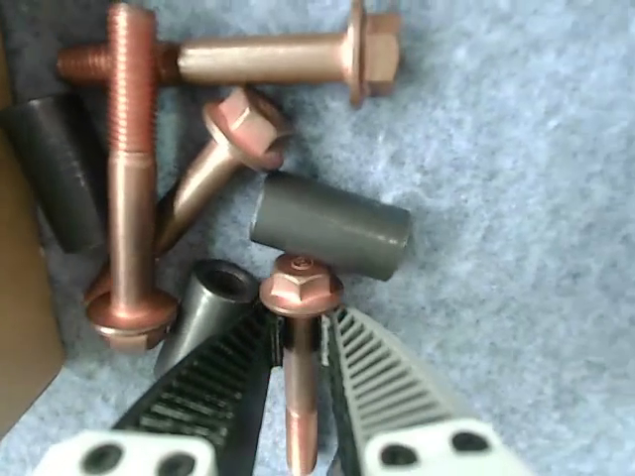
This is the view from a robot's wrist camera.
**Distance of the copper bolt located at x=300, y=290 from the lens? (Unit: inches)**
4.1 inches.

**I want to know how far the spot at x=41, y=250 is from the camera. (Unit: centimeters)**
Its depth is about 12.2 centimeters.

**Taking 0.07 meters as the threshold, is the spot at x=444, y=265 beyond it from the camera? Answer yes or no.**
Yes.

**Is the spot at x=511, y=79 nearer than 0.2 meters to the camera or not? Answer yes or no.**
Yes.

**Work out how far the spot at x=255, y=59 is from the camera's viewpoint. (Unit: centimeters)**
I'd estimate 9.3 centimeters.

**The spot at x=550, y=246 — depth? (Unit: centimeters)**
I'd say 11.3 centimeters.

